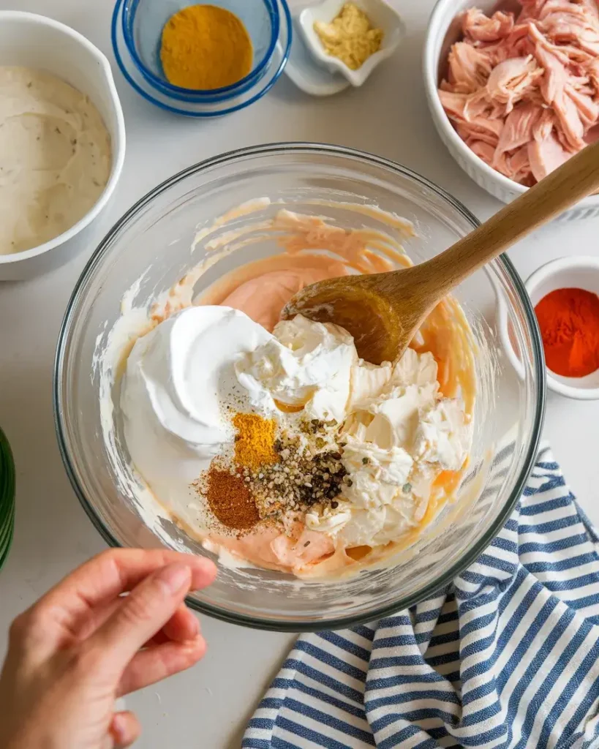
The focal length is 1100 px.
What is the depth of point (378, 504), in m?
0.55
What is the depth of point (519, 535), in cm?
62.4
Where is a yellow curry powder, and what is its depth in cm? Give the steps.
Location: (205, 48)
Edges: (161, 47), (253, 50)
Span in pixels = sqrt((253 - 161)^2 + (50 - 47)^2) = 92 px
Real span: about 5.2 cm
Depth = focal length * real span / span in pixels = 1100 * 5.2 / 92 = 62.2 cm
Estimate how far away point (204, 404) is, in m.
0.55
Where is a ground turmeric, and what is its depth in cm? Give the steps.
Location: (254, 440)
Edges: (249, 413), (259, 467)
Span in pixels = sqrt((259 - 249)^2 + (467 - 413)^2) = 55 px
Real span: about 2.7 cm
Depth = focal length * real span / span in pixels = 1100 * 2.7 / 55 = 54.0 cm
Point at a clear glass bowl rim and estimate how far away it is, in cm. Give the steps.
Location: (535, 355)
Edges: (172, 176), (453, 576)
Span in pixels = sqrt((453 - 172)^2 + (576 - 176)^2) = 489 px
Real span: about 24.0 cm
Depth = focal length * real span / span in pixels = 1100 * 24.0 / 489 = 54.0 cm
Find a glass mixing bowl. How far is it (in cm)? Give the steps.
Location: (170, 256)
Edges: (132, 208), (480, 548)
Span in pixels = sqrt((480 - 132)^2 + (548 - 208)^2) = 487 px
Real span: about 25.3 cm
Depth = focal length * real span / span in pixels = 1100 * 25.3 / 487 = 57.1 cm
